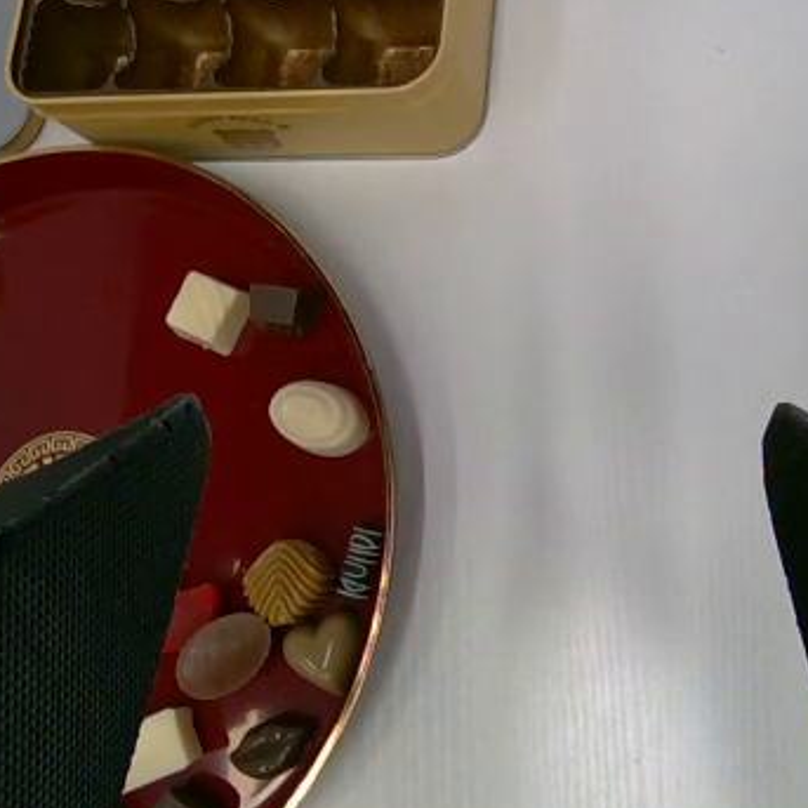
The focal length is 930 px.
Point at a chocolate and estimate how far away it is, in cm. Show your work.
Location: (272, 747)
Edge pixels: (234, 767), (316, 726)
Span in the image = sqrt((316 - 234)^2 + (767 - 726)^2) = 92 px
Actual span: about 3.2 cm
Distance from the camera = focal length * actual span / span in the image = 930 * 3.2 / 92 = 32.3 cm
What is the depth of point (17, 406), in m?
0.385
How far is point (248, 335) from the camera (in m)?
0.368
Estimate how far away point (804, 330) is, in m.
0.324
